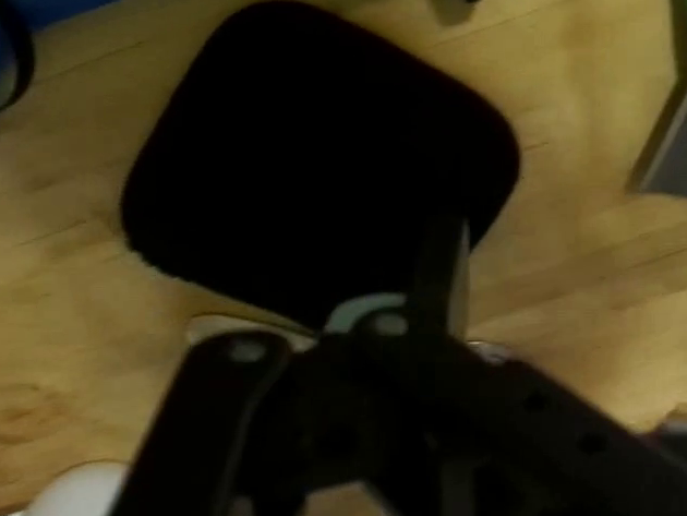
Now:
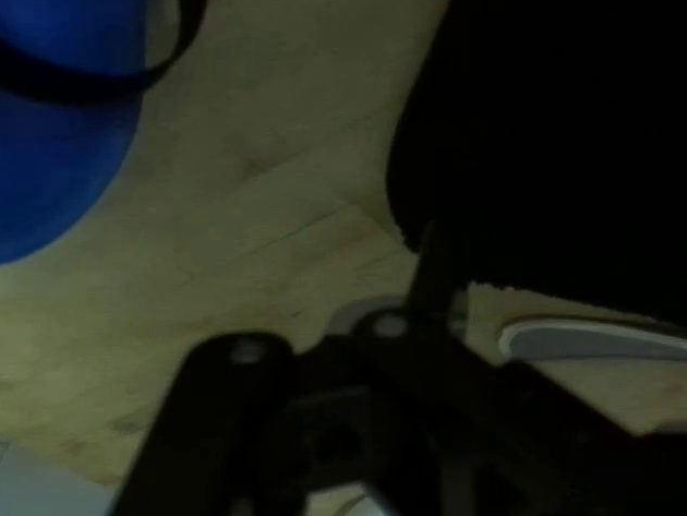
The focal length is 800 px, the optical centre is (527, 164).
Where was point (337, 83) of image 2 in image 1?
[98, 140]
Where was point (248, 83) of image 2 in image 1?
[44, 132]
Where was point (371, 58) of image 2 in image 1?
[120, 128]
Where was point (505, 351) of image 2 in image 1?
[188, 338]
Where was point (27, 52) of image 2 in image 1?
out of view
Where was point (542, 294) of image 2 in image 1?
[213, 293]
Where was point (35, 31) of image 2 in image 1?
out of view
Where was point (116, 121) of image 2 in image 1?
out of view
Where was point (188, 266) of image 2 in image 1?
out of view
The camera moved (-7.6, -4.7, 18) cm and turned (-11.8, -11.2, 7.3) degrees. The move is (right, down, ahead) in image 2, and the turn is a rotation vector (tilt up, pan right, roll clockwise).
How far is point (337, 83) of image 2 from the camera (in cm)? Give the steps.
Same point in image 1: (98, 140)
Lens distortion: small
With the camera's turn undone = (98, 140) rotated by (11.8, 11.2, -7.3) degrees = (266, 23)
Shift in x = 266 - 337 = -71 px
Pixels from centre = 266 - 527 = -261 px
Depth = (focal length * move right - pixels from centre * move ahead) / shift = (800 * (-7.6) - (-261) * 18) / (-71) = (-6080 - (-4698)) / (-71) = -1382 / (-71) = 19.5 cm
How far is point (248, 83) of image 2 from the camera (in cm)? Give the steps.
Same point in image 1: (44, 132)
Lens distortion: small
With the camera's turn undone = (44, 132) rotated by (11.8, 11.2, -7.3) degrees = (219, 23)
Shift in y = 23 - 83 = -60 px
Pixels from centre = 23 - 164 = -141 px
Depth = (focal length * move down - pixels from centre * move ahead) / shift = (800 * (-4.7) - (-141) * 18) / (-60) = (-3760 - (-2538)) / (-60) = -1222 / (-60) = 20.4 cm
